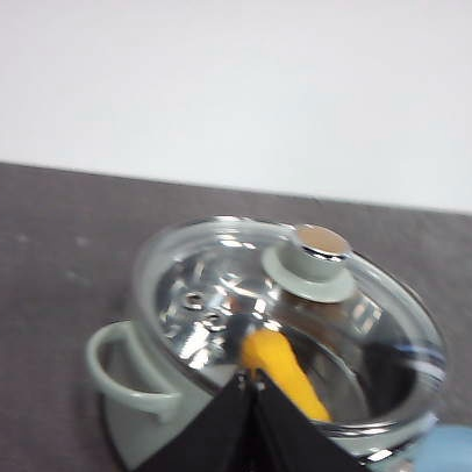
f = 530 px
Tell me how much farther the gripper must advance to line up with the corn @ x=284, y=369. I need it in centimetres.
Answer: 23.8 centimetres.
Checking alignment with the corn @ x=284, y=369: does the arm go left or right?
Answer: Right.
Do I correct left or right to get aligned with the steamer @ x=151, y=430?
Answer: Left.
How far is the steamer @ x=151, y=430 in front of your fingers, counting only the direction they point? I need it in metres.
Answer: 0.165 metres.
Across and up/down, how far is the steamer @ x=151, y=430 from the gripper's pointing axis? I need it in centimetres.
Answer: 6.2 centimetres left, 13.5 centimetres down.
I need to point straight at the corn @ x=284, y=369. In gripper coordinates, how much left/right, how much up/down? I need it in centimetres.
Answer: 2.6 centimetres right, 13.3 centimetres down.
